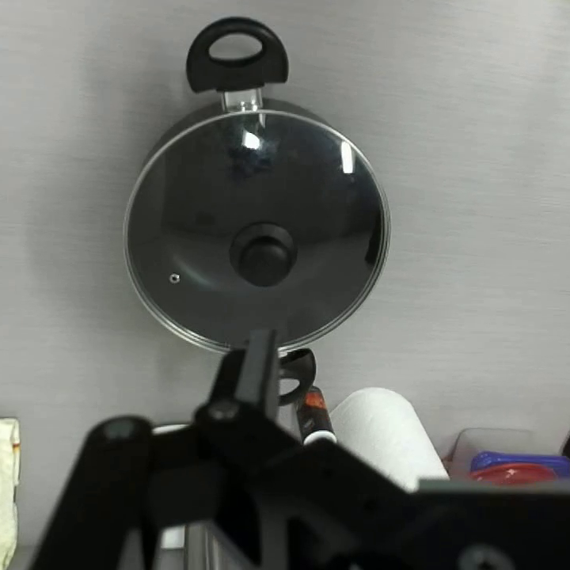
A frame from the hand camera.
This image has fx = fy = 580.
**Tell me the width of the black knob near 264,252 in the real world. [metres] Digits only.**
0.061

**Camera distance of the black knob near 264,252? [metres] Digits only.**
0.518

